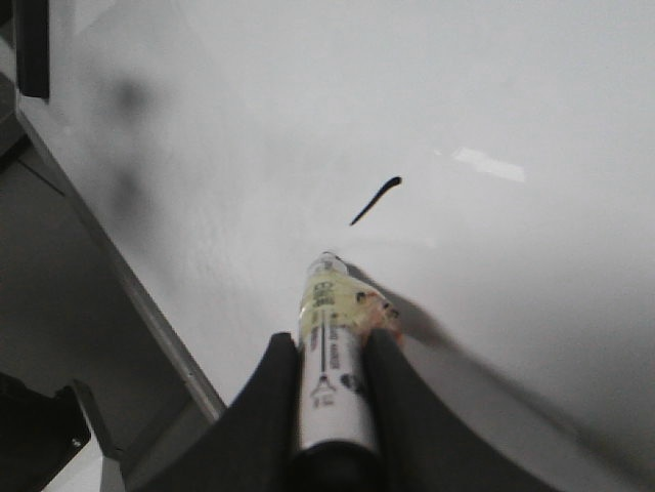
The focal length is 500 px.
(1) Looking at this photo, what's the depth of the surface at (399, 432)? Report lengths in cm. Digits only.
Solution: 7.5
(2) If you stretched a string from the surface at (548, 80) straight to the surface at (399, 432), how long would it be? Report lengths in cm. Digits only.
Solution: 9.9
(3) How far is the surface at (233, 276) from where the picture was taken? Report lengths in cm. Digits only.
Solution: 27.3
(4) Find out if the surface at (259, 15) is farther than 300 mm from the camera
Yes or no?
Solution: no
